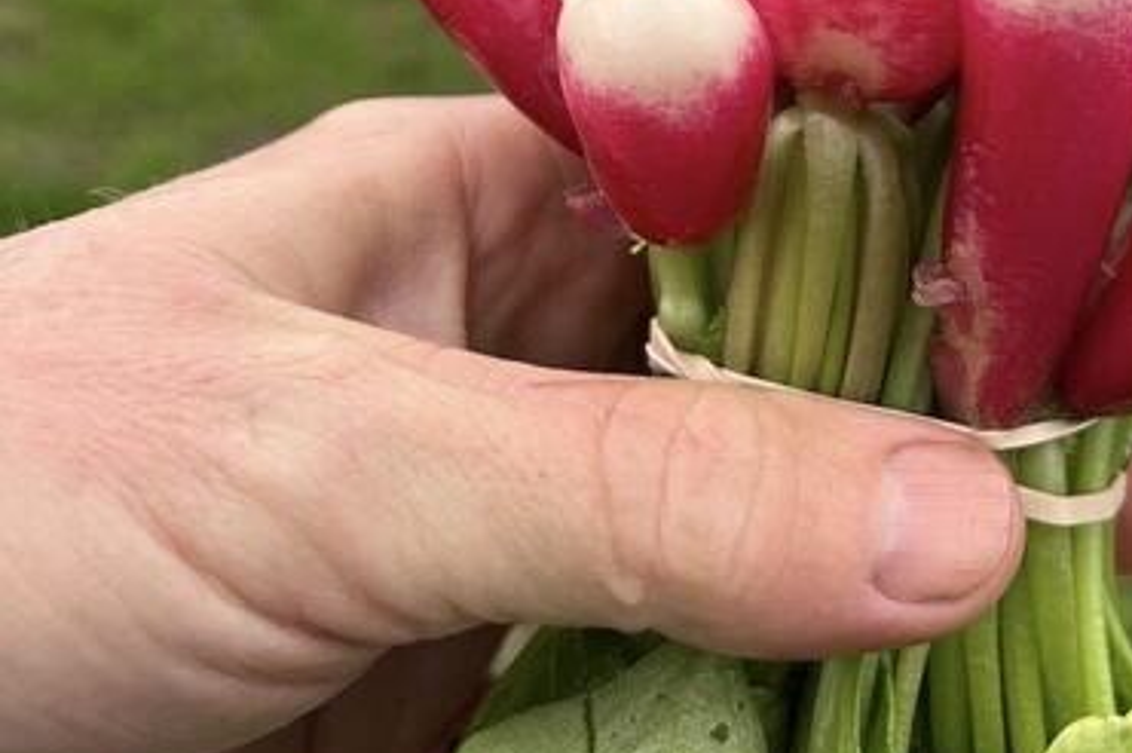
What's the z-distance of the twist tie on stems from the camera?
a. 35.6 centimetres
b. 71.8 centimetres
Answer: a
